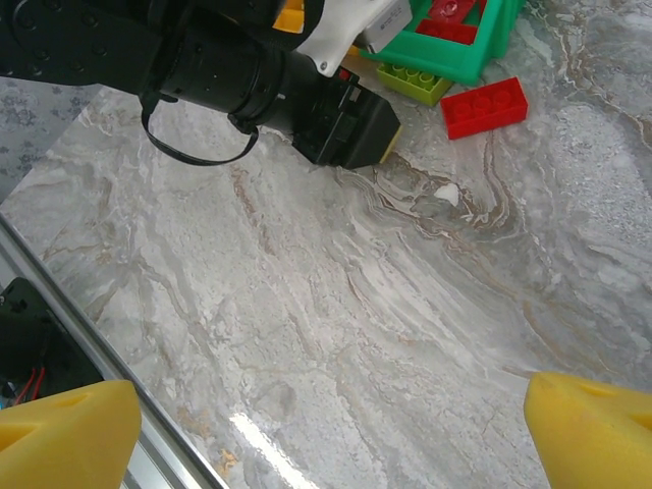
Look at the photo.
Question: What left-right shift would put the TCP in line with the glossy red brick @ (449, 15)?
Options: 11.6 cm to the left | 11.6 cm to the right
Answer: 11.6 cm to the right

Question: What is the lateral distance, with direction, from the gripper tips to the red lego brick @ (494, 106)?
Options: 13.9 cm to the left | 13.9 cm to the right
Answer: 13.9 cm to the right

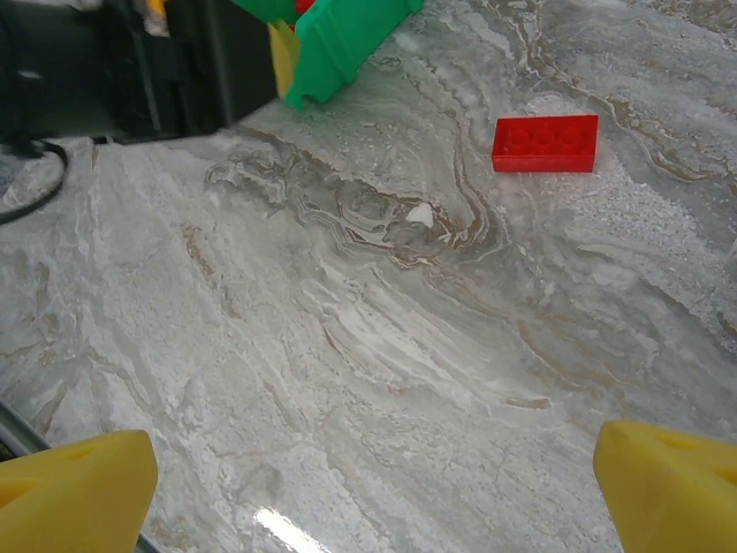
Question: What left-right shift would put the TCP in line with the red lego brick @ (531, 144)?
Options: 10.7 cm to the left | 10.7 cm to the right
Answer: 10.7 cm to the right

